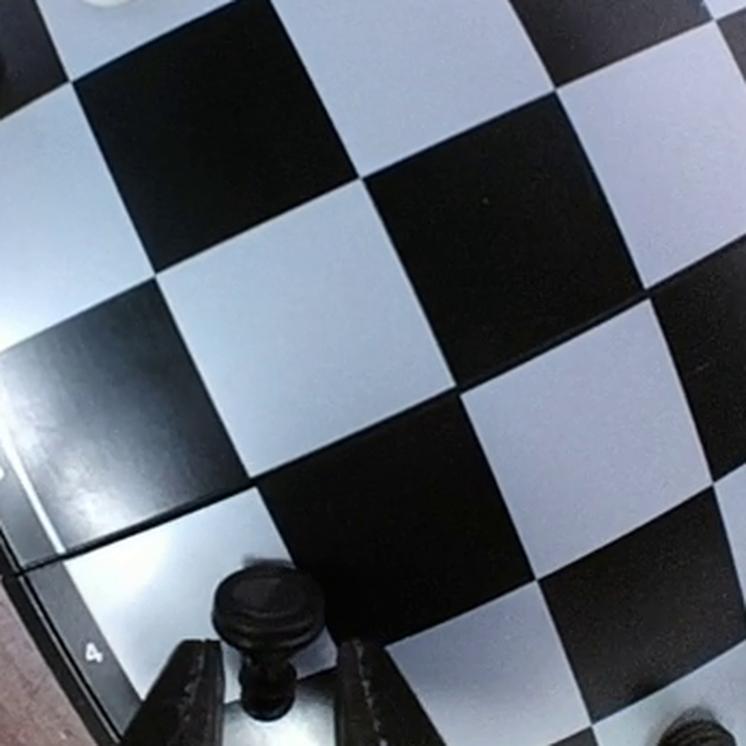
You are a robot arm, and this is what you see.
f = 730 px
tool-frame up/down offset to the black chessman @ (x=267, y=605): Up: 12 mm.
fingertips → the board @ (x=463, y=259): 64 mm.
